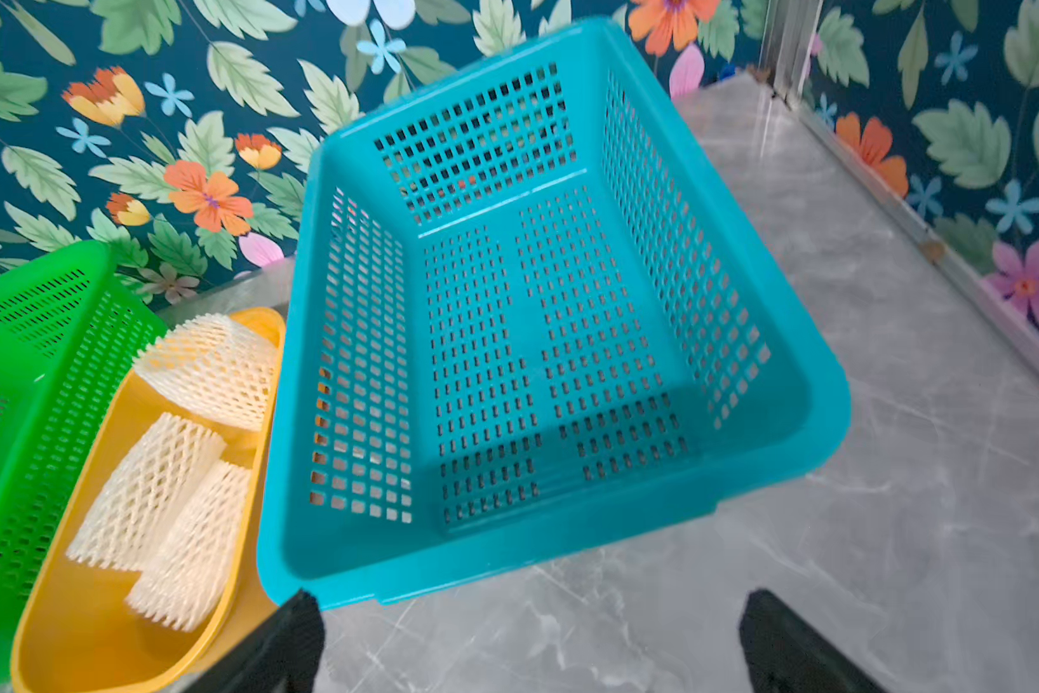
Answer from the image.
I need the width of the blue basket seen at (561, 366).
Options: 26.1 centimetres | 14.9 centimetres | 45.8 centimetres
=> 26.1 centimetres
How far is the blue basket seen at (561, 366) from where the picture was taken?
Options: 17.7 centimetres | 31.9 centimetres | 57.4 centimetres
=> 31.9 centimetres
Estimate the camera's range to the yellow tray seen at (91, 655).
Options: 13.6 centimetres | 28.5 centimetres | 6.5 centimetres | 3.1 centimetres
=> 28.5 centimetres
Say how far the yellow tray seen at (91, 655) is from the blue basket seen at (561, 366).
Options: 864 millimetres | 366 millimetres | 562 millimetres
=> 366 millimetres
